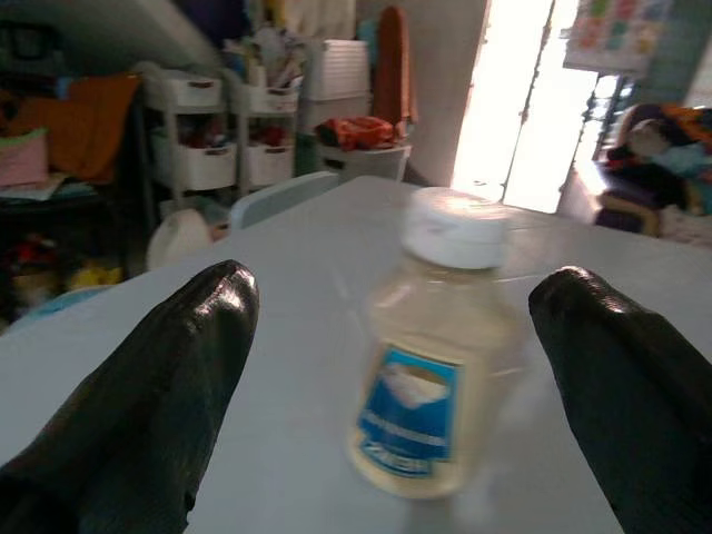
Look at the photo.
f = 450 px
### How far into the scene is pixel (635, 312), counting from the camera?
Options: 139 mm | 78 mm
78 mm

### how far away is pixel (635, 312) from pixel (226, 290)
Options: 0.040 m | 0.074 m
0.074 m

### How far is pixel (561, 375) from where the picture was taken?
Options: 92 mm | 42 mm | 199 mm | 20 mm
92 mm

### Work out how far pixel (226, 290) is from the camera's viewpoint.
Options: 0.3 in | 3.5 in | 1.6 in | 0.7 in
3.5 in

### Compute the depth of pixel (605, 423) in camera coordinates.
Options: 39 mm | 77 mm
77 mm

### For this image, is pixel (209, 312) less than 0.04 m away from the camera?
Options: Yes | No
No

